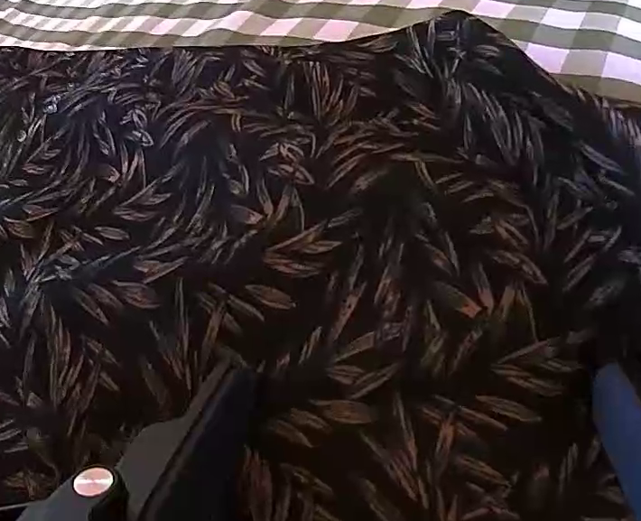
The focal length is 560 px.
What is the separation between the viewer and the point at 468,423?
0.11 metres

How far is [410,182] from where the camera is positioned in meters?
0.14

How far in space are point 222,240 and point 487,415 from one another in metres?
0.08

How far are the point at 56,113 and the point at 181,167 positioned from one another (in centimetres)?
8.6

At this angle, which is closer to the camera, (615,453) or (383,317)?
(615,453)

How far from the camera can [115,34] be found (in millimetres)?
299

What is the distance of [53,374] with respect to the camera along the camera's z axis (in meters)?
0.13

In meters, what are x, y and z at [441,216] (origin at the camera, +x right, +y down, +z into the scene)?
(0.029, -0.011, 0.132)

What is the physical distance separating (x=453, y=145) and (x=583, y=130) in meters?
0.04

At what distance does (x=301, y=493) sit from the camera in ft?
0.35

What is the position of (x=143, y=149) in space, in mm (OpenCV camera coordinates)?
(-61, -36, 180)

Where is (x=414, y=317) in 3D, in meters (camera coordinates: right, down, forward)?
(0.021, 0.013, 0.122)

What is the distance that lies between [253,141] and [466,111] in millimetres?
64

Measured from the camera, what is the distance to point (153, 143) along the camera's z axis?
18.0 centimetres

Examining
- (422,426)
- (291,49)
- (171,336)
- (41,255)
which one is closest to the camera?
(422,426)

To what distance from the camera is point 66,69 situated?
236 mm

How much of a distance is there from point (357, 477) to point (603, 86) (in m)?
0.14

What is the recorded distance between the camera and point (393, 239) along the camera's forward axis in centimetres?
13.3

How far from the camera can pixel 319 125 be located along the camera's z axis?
0.538 ft

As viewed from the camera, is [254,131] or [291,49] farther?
[291,49]

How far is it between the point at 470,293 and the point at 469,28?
3.38 inches

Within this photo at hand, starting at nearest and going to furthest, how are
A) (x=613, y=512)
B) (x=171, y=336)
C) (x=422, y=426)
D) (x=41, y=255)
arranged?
(x=613, y=512), (x=422, y=426), (x=171, y=336), (x=41, y=255)

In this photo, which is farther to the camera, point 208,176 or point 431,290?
point 208,176
